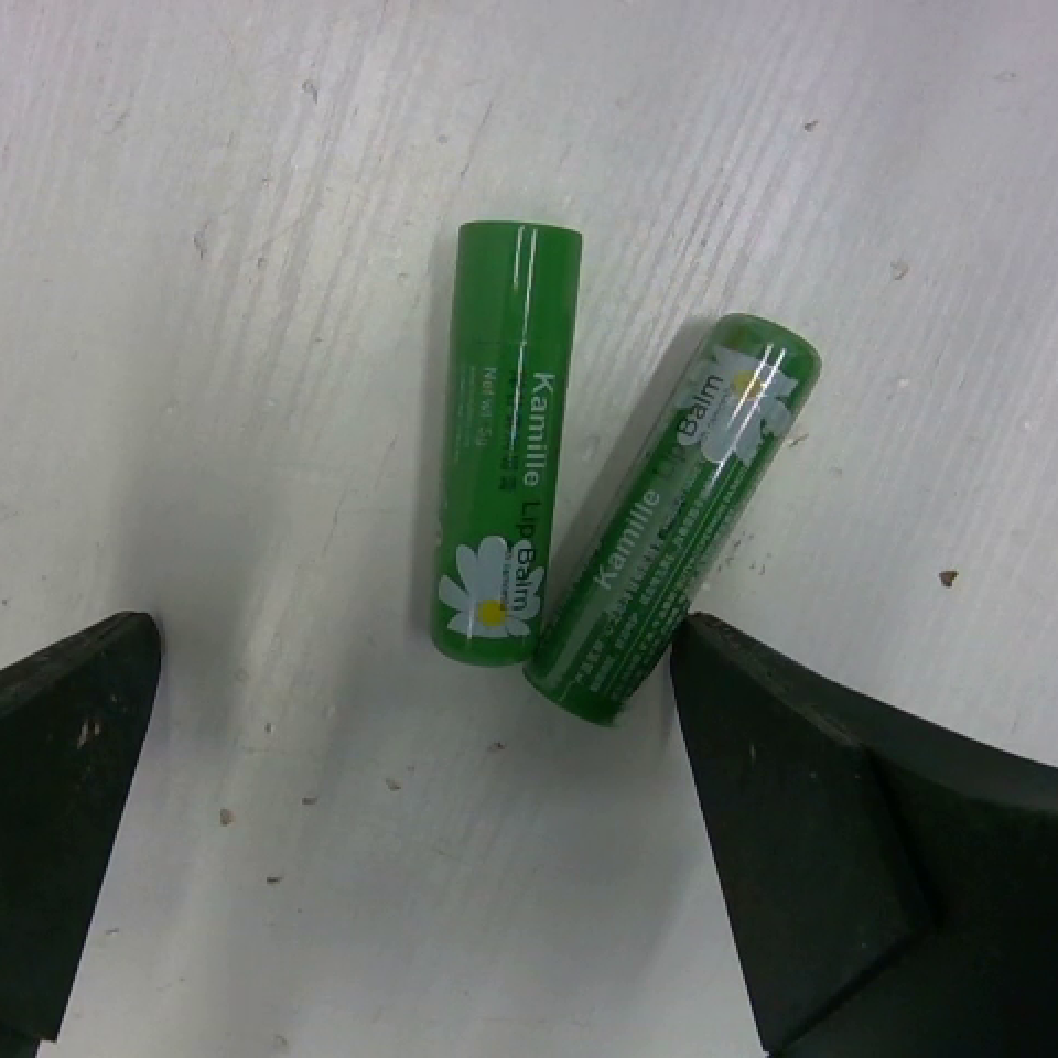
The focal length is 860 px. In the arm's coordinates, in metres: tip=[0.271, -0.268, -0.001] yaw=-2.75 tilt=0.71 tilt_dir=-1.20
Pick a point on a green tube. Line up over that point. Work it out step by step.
Green tube: at (743, 386)
Spot straight below the gripper: (410, 631)
Error right in the picture ≈ 0.051 m
Error up in the picture ≈ 0.043 m
Picture right, in the arm's axes = (cos(yaw), sin(yaw)) = (cos(-2.75), sin(-2.75)) = (-0.924, -0.382)
Picture up, in the arm's axes = (-sin(yaw), cos(yaw)) = (0.382, -0.924)
Move = error right × picture right + error up × picture up = 0.051 × (-0.924, -0.382) + 0.043 × (0.382, -0.924) = (-0.031, -0.059) m
New position = tip + move = (0.271, -0.268) + (-0.031, -0.059) = (0.240, -0.327) m
Length of the move = √((-0.031)² + (-0.059)²) = 0.067 m
Lined up already (within 0.02 m)? 0.067 ≥ 0.02, so no
